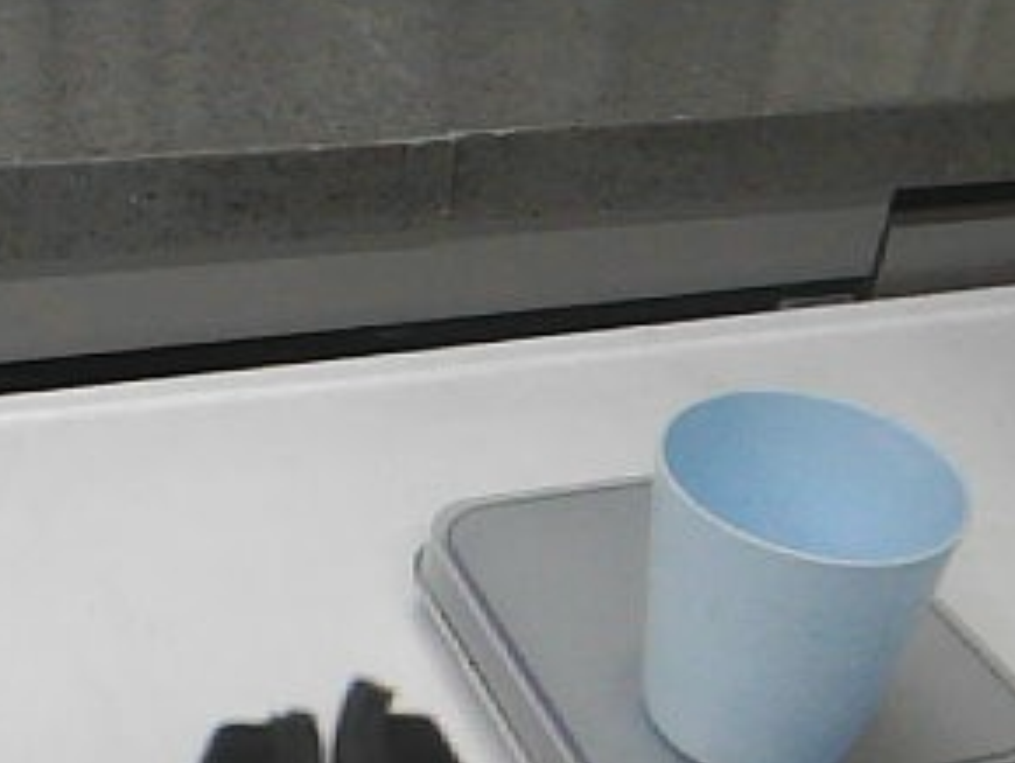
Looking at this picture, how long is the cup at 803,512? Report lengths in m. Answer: 0.10 m
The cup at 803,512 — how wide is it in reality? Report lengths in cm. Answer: 7 cm
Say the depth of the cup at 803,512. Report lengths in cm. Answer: 47 cm
